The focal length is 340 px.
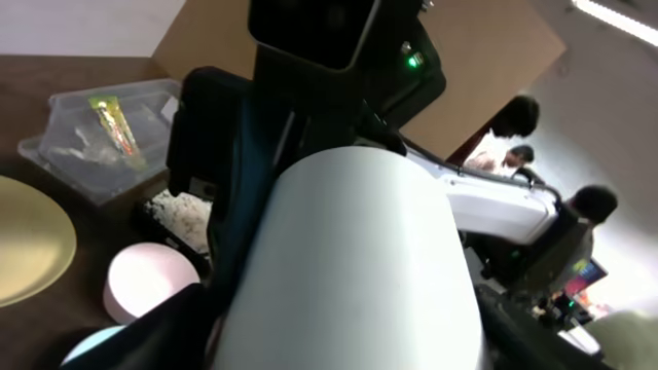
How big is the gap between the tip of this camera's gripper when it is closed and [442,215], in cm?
4.2

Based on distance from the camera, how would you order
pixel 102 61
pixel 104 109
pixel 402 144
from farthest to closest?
pixel 102 61
pixel 104 109
pixel 402 144

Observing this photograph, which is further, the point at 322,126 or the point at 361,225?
the point at 322,126

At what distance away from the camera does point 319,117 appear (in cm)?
14.2

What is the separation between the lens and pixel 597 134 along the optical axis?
3538 millimetres

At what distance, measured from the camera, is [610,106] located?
3468mm

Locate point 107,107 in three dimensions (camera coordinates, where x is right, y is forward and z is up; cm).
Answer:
(-36.8, 54.3, 12.8)

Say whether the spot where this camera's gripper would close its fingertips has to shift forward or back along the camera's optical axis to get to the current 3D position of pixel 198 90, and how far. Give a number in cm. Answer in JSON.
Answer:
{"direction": "forward", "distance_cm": 3.7}

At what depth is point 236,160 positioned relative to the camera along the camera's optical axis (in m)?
0.108

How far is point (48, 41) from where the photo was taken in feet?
2.146

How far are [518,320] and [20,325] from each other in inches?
18.88

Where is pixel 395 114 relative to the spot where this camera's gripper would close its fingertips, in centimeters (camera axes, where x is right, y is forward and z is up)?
(4.1, 11.2, 7.8)

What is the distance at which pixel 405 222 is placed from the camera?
84mm

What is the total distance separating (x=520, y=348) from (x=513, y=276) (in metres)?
0.346

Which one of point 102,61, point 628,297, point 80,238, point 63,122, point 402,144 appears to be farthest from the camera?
point 628,297

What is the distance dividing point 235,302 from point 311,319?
24 mm

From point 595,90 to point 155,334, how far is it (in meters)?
4.575

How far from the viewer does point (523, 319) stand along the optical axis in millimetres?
72

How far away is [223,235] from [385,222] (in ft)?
0.144

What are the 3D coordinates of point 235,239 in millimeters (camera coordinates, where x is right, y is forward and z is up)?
(-25, 89, -15)

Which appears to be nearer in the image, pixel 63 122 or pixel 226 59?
pixel 63 122

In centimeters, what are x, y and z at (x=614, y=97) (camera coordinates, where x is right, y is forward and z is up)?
(295.0, 344.2, 92.2)

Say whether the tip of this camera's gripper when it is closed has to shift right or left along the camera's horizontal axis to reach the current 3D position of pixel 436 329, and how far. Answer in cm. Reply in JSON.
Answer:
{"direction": "right", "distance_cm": 2.2}

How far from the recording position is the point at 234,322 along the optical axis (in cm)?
7.4

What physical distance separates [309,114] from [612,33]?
15.129 ft

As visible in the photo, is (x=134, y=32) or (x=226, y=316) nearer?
(x=226, y=316)

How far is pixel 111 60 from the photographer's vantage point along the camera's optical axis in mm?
819
